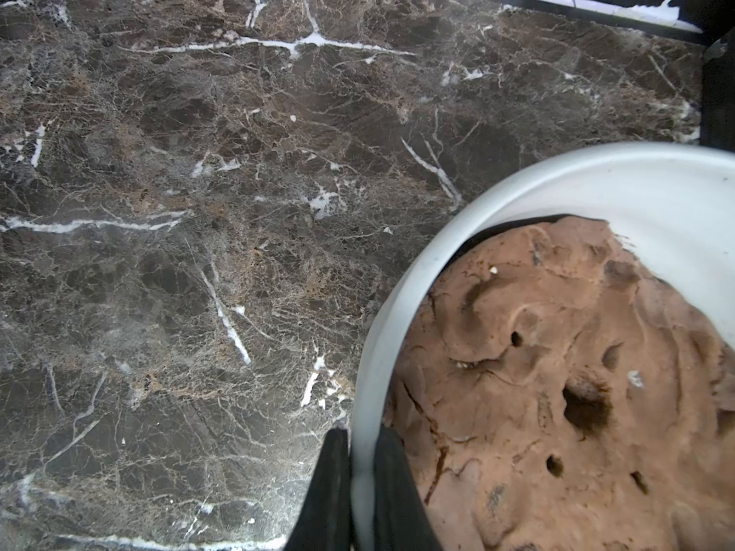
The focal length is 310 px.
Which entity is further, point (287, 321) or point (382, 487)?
point (287, 321)

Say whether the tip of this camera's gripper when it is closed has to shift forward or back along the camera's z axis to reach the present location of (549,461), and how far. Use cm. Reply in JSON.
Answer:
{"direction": "forward", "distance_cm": 2.0}

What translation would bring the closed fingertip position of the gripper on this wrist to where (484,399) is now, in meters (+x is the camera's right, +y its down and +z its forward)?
(0.044, -0.006, 0.018)

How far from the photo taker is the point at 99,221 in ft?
0.86

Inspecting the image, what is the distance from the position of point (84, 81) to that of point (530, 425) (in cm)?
42.7

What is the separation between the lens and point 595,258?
0.12 metres

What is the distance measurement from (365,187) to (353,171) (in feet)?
0.06

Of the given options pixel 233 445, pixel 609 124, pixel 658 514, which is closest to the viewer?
pixel 658 514

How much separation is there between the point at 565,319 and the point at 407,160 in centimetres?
20.6

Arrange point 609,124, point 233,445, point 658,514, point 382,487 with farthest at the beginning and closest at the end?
point 609,124 > point 233,445 > point 658,514 > point 382,487

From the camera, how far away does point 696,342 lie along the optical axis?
0.12 m

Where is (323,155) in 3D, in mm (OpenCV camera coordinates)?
(-41, -103, 281)

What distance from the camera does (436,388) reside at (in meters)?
0.12

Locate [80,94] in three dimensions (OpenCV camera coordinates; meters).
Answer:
(-0.266, -0.158, 0.279)

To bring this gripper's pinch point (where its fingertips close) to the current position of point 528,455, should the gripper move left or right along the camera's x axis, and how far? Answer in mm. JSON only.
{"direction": "right", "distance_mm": 59}

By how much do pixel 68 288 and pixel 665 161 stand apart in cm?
37.4

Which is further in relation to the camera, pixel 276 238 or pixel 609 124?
pixel 609 124

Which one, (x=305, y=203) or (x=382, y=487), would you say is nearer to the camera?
(x=382, y=487)

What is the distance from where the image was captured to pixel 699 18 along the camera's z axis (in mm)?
313

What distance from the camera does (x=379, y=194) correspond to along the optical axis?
278 mm

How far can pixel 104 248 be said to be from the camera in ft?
0.84

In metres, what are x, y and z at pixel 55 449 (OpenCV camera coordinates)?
(-0.233, 0.122, 0.231)

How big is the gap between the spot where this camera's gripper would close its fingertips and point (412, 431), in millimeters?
24

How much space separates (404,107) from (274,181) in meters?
0.14

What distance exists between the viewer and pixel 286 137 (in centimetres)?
28.2

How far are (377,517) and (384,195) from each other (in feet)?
0.79

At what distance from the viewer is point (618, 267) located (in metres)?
0.12
